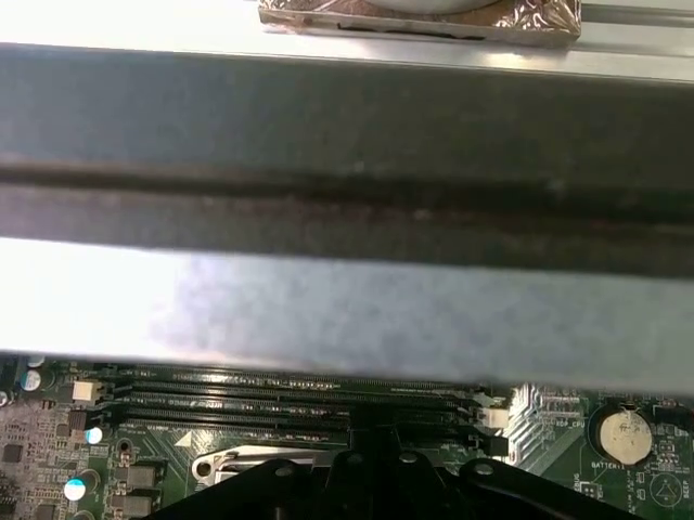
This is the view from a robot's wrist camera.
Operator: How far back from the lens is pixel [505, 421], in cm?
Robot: 15.1 cm
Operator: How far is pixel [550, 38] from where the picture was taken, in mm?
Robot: 212 mm
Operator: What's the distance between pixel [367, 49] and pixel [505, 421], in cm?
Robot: 18.3 cm
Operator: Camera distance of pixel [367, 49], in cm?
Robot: 21.6 cm
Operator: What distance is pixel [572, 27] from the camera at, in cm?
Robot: 21.0 cm
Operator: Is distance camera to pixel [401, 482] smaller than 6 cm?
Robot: no
